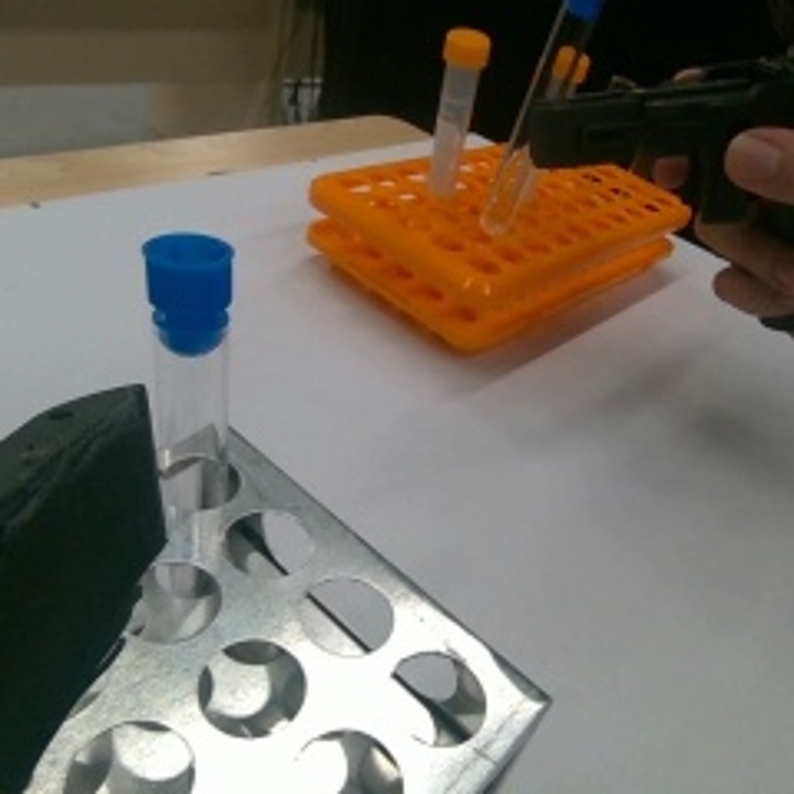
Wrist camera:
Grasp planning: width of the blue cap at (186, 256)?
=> I'd put it at 1.4 centimeters.
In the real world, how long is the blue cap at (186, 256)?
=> About 2.3 centimeters, I think.
